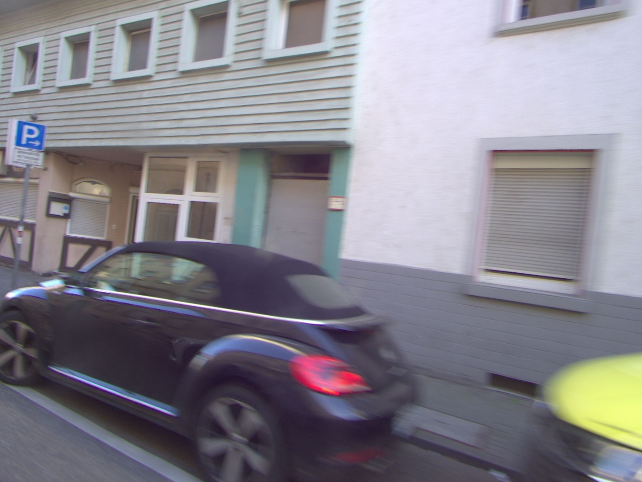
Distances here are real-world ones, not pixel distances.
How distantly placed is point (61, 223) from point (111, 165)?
1815mm

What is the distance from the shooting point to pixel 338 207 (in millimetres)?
5976

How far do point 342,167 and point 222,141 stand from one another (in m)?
2.24

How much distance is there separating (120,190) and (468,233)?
8710mm

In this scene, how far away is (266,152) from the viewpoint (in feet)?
22.2

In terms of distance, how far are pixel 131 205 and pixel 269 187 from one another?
5171 mm

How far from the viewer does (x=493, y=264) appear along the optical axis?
5.12 metres

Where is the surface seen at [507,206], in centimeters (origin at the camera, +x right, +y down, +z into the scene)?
(236, -42, 509)

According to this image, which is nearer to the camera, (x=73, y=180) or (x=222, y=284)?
(x=222, y=284)

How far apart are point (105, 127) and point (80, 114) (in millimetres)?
936

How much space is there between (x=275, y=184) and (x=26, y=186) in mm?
7256

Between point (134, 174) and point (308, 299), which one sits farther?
point (134, 174)

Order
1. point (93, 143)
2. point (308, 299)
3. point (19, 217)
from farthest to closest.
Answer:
point (19, 217) > point (93, 143) > point (308, 299)

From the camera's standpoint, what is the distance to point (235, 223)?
6.82 m

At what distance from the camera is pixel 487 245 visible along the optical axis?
519 centimetres

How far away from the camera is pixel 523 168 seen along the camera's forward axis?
16.6 feet

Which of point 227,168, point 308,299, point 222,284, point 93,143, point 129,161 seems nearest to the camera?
point 222,284

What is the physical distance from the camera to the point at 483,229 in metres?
5.13

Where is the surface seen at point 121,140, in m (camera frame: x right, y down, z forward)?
(-3.99, -1.93, 7.90)

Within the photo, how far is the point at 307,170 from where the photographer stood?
874 centimetres

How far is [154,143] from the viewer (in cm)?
751

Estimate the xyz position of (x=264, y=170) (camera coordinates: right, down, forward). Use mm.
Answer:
(-976, -1156, 6797)

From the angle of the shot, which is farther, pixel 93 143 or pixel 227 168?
pixel 93 143
